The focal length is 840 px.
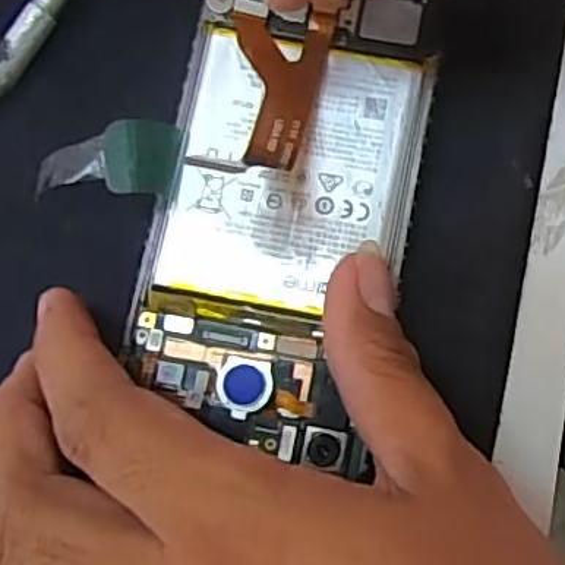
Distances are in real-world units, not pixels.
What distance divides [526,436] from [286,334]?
7.0 centimetres

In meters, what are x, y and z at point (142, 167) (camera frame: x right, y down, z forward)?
(-0.036, -0.030, 0.223)

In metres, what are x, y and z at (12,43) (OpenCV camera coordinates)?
(-0.075, -0.068, 0.245)

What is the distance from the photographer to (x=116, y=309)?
0.239 meters

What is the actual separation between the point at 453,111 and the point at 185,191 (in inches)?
3.09

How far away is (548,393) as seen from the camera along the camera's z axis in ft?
0.733

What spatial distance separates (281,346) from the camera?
0.226 metres

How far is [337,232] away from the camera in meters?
0.226

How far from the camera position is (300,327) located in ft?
0.741

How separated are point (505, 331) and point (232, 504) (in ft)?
0.319

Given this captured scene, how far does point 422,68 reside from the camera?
0.231 m

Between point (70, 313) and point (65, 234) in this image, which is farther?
point (65, 234)

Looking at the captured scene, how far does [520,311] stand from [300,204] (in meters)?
0.068

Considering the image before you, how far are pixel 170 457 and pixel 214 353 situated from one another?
2.13 inches

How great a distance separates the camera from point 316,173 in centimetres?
22.9

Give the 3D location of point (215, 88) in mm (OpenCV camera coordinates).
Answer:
(-18, -54, 236)

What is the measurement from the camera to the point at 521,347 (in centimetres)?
22.7

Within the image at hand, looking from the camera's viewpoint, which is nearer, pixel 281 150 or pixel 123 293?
pixel 281 150

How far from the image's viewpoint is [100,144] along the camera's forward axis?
0.741 ft

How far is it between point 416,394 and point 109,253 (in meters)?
0.099

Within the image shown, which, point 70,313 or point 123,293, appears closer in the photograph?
point 70,313
